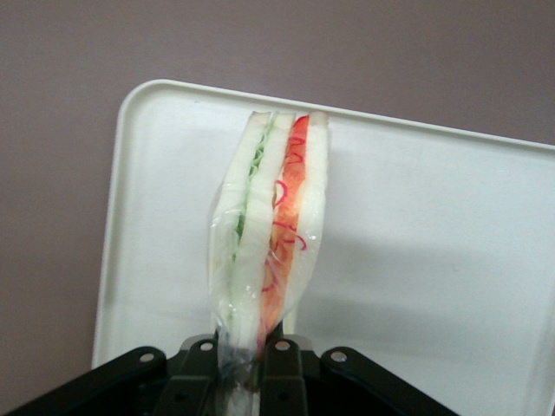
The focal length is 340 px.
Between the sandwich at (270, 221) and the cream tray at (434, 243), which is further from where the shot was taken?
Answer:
cream tray
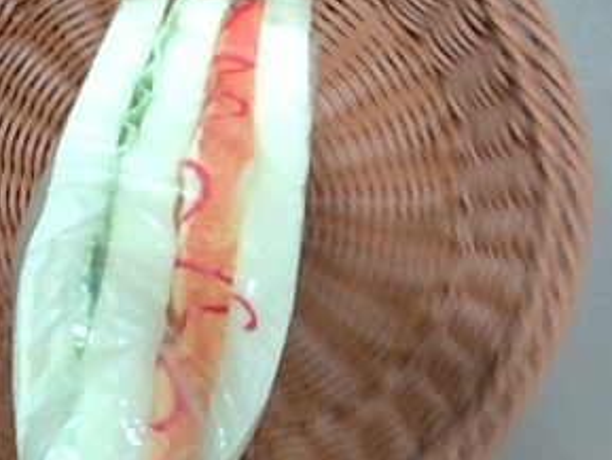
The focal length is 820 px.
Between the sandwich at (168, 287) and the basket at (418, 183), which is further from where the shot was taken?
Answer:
basket
